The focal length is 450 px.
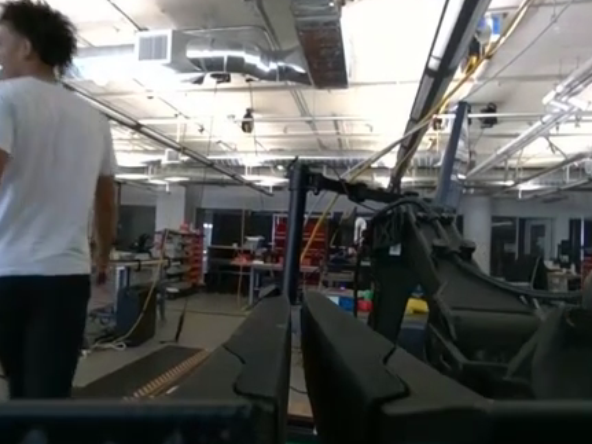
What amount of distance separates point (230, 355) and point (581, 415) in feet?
0.154

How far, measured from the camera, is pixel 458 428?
0.041 metres

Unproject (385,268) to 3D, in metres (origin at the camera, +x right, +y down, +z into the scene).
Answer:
(0.106, 0.056, 0.546)

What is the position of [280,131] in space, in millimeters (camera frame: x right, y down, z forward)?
(-221, -1230, 6095)

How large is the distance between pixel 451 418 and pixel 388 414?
0.016 meters

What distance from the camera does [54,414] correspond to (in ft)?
0.111

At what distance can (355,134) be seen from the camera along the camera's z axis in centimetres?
624.1

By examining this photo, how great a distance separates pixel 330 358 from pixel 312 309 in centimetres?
1.7

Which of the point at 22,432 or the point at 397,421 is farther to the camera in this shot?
the point at 397,421

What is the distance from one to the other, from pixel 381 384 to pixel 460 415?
0.023 metres

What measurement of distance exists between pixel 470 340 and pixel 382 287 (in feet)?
0.628

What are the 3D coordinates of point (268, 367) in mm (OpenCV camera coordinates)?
(-4, 22, 67)

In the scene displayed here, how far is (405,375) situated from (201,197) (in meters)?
6.229

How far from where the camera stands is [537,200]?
19.086 feet

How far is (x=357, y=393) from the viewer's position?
0.215ft

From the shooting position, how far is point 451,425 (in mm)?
42

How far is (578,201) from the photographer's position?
19.023 ft

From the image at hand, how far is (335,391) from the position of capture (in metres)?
0.076

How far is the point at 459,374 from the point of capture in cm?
32.7
